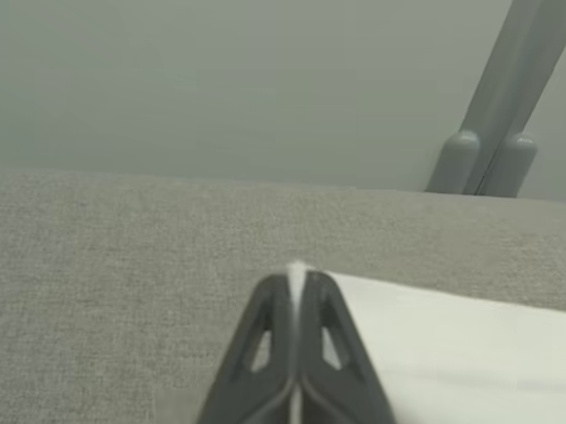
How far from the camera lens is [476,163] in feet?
2.272

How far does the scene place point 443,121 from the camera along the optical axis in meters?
0.648

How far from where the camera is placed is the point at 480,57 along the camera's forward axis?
60.7 centimetres

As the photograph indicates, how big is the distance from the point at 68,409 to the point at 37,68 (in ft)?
1.457

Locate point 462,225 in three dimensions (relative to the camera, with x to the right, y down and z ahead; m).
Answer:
(0.095, 0.007, 0.327)

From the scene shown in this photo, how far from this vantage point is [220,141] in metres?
0.631

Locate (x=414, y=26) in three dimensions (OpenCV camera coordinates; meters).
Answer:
(0.121, -0.170, 0.579)

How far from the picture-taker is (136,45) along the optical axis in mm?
558

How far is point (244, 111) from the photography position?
0.614 meters

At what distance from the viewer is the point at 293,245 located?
285 mm

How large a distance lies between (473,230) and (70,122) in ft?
1.389

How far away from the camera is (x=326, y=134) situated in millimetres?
642

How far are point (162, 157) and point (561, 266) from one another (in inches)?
17.01

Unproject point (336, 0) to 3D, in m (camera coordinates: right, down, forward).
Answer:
(0.047, -0.186, 0.555)

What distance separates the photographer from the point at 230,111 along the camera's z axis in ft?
2.008
